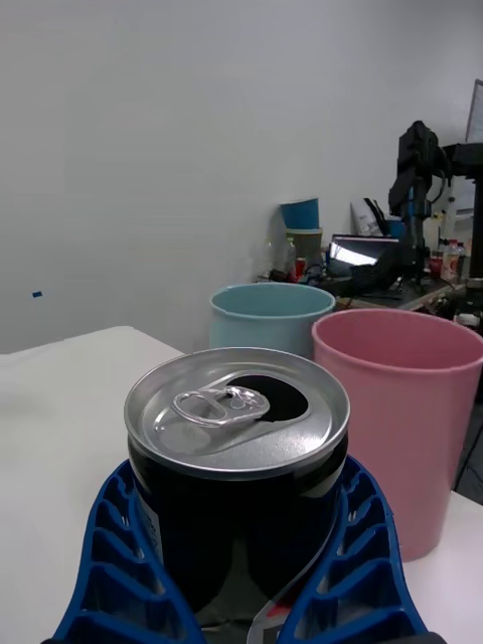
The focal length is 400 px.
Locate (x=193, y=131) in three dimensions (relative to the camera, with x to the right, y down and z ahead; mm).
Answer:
(-183, -809, 1640)

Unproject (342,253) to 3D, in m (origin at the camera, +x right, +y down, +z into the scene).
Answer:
(0.535, -0.367, 2.012)

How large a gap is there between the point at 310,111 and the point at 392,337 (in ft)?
6.525

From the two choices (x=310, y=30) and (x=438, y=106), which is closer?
(x=310, y=30)

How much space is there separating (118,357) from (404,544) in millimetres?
668

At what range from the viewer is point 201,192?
1.746 m

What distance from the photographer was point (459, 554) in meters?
0.404

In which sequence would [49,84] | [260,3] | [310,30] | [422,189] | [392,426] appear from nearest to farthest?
[392,426] → [422,189] → [49,84] → [260,3] → [310,30]

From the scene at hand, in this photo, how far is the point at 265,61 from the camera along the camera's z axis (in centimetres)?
179.5

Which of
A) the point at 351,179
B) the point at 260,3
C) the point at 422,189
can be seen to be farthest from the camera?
the point at 351,179

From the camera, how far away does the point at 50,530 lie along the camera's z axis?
43.9 cm

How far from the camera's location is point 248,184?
1.917 metres

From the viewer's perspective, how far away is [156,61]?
146.2 cm

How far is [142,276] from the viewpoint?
5.434 ft

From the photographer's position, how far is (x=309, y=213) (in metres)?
2.032

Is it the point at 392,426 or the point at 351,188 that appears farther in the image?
the point at 351,188

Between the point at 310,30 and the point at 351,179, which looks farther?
the point at 351,179

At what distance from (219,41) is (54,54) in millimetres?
704

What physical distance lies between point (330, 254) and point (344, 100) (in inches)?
37.52

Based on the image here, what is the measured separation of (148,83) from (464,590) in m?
1.684

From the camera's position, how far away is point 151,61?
4.751 feet

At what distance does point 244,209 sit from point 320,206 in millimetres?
624

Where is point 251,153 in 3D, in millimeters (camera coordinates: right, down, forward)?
(65, -818, 1877)
